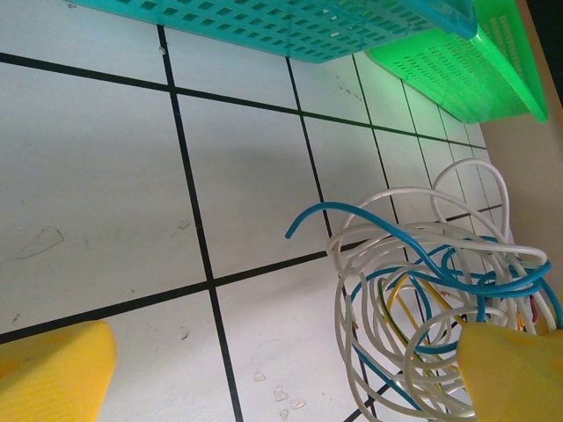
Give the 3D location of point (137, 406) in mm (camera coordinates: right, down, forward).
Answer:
(-54, 74, 131)

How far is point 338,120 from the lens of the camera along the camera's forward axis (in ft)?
0.921

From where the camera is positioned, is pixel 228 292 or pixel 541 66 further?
pixel 541 66

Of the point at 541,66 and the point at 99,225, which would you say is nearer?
the point at 99,225

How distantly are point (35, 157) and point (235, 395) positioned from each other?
130 mm

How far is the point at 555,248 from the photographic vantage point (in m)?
0.595

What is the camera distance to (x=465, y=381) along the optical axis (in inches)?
3.63

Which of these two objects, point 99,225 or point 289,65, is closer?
point 99,225

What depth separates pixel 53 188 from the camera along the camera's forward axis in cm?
12.9

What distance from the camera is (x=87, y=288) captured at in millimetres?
129

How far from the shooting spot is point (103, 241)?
0.137 metres

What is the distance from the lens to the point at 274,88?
23.4cm

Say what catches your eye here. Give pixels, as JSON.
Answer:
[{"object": "cables", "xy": [422, 300]}]

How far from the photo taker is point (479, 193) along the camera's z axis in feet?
1.661

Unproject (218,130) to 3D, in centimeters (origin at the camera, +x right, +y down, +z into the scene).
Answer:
(-3.4, -4.5, 19.1)

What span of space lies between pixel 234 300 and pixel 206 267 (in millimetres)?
22

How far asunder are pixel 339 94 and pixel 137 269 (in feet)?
0.723

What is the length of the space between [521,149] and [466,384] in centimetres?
67.1
